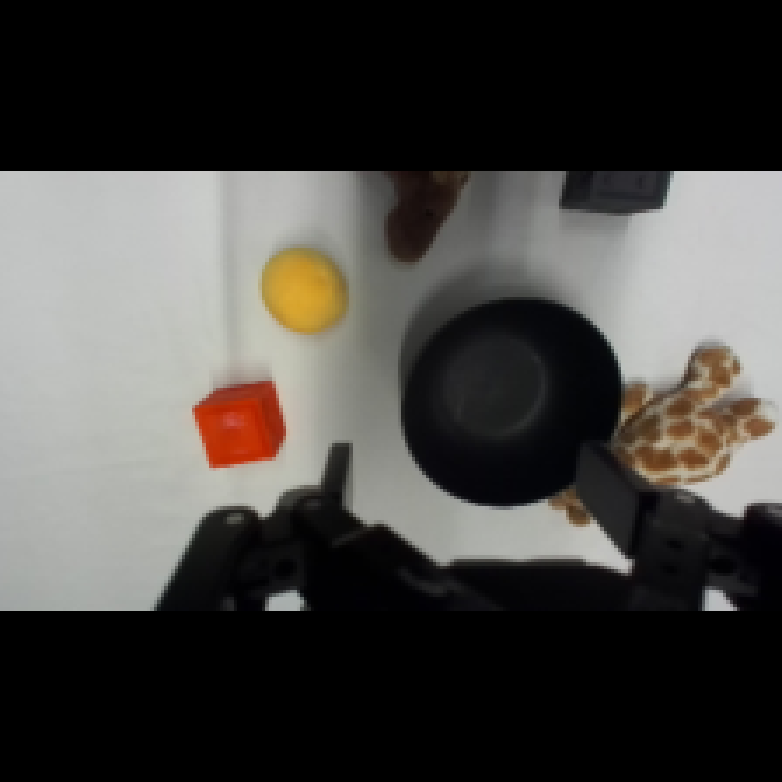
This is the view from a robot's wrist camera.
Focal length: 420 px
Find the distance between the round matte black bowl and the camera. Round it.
39 cm

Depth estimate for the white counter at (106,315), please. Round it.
37 cm

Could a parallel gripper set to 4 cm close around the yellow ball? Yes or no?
no

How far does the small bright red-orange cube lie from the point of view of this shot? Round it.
34 cm

